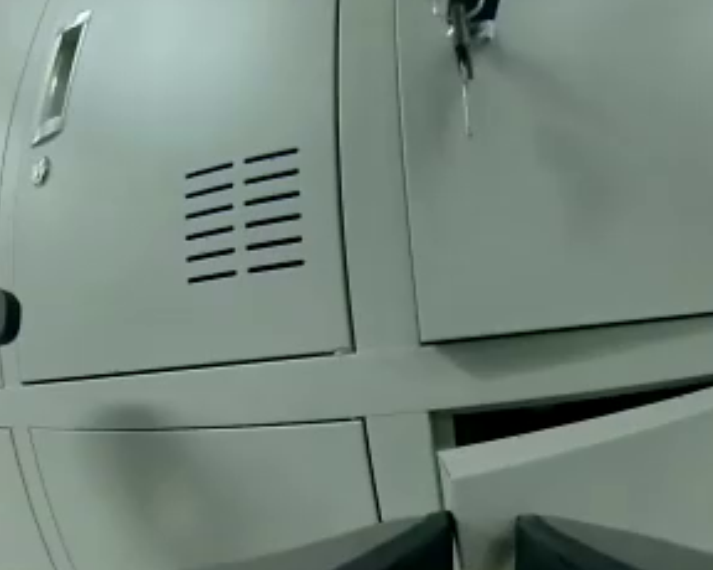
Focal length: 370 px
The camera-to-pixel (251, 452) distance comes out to 19.6 cm.
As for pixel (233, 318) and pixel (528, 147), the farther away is pixel (233, 318).
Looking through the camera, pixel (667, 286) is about 13.5 cm away.
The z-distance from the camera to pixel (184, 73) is 22.9 cm.
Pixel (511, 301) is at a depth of 15.3 cm.
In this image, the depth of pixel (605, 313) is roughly 14.2 cm.
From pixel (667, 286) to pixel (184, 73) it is 30.2 cm.
